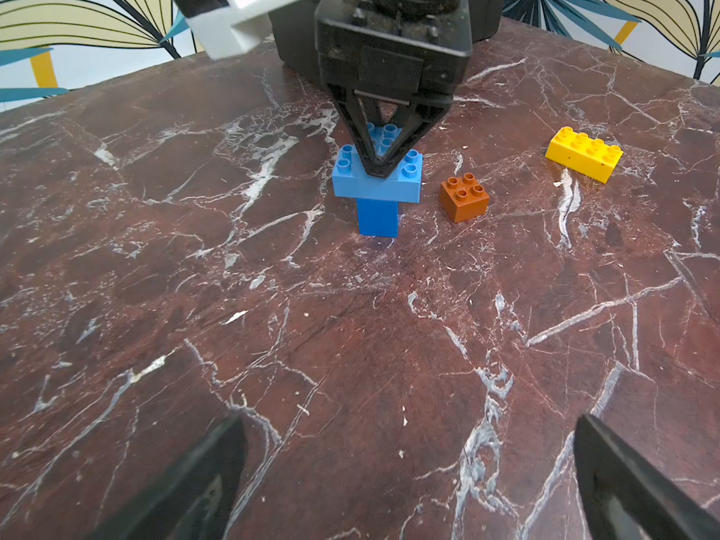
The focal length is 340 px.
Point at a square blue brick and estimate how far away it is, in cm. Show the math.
Location: (378, 213)
Edges: (358, 217), (398, 219)
Apparent size = √((398 - 358)² + (219 - 217)²) = 40 px
Actual size ≈ 3.2 cm
Depth = focal length · actual size / apparent size = 340 · 3.2 / 40 = 27.2 cm
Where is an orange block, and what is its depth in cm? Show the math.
Location: (465, 198)
Edges: (442, 204), (485, 189)
Apparent size = √((485 - 442)² + (204 - 189)²) = 46 px
Actual size ≈ 3.8 cm
Depth = focal length · actual size / apparent size = 340 · 3.8 / 46 = 28.1 cm
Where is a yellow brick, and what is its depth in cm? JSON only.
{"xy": [585, 155], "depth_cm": 33.2}
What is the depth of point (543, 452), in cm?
18.7
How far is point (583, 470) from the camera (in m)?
0.089
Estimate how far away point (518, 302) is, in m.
0.246
